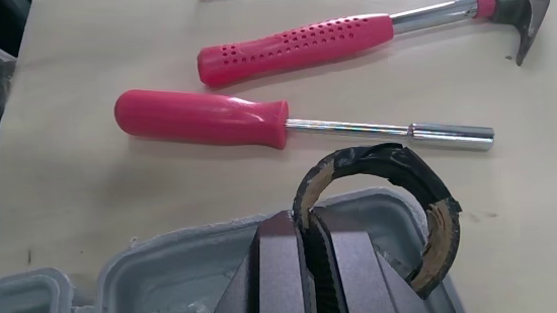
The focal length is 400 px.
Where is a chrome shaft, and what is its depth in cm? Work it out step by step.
Position in the image: (474, 138)
Edge pixels: (285, 124), (493, 139)
Size in pixels = sqrt((493 - 285)^2 + (139 - 124)^2) = 209 px
True size ≈ 9.5 cm
Depth = focal length * true size / size in pixels = 400 * 9.5 / 209 = 18.2 cm
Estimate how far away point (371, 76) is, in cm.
21.8
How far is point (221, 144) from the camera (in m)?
0.20
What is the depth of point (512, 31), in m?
0.22
